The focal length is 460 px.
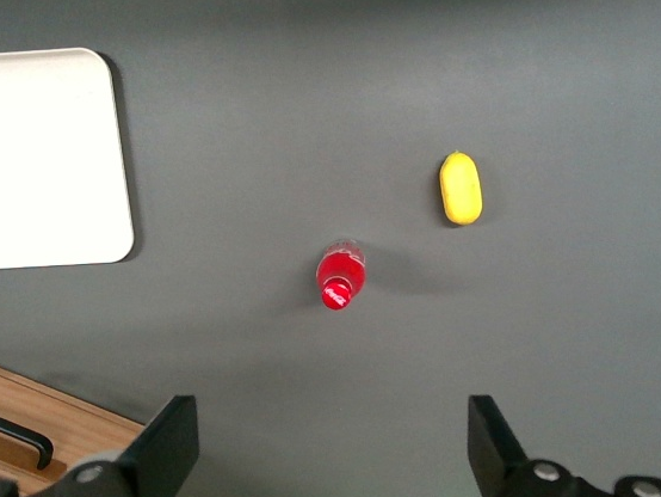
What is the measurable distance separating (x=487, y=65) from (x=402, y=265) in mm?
273

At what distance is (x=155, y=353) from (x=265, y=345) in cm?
15.2

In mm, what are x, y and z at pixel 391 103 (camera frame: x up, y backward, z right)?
(182, -571, 77)

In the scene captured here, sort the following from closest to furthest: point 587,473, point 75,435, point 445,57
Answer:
point 445,57
point 75,435
point 587,473

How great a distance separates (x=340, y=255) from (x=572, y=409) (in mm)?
405

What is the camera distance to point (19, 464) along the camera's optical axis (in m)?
0.539

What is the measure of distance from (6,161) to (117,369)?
12.07 inches

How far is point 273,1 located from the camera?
560mm

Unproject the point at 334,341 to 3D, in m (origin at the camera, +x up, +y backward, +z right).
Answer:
(-0.125, -0.625, 0.006)

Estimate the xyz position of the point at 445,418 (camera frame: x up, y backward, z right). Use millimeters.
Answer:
(-238, -635, 161)

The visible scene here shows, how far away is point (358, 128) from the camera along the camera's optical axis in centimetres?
57.8

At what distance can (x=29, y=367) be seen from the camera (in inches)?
25.79

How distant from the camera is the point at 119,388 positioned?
65.3cm

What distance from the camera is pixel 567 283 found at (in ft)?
1.952

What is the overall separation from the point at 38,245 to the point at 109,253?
9.4 cm

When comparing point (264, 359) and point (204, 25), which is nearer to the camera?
point (204, 25)

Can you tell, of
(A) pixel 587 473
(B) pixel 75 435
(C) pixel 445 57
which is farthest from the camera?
(A) pixel 587 473

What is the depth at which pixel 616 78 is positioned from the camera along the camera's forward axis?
0.550 metres

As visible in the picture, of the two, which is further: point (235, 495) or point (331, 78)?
point (235, 495)

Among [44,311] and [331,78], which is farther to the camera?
[44,311]

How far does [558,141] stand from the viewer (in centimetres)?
56.6

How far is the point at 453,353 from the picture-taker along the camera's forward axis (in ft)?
2.031

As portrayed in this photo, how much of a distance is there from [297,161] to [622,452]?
611 millimetres
